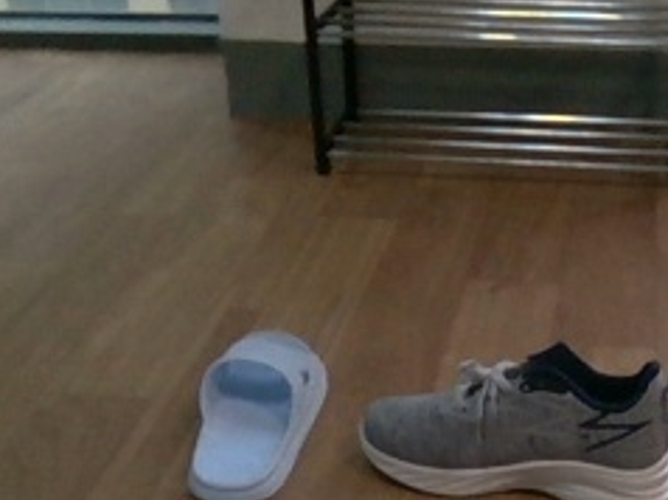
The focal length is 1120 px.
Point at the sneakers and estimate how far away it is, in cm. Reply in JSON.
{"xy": [526, 428], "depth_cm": 88.2}
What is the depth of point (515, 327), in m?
1.168
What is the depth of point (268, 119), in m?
1.702
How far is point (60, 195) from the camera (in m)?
1.465
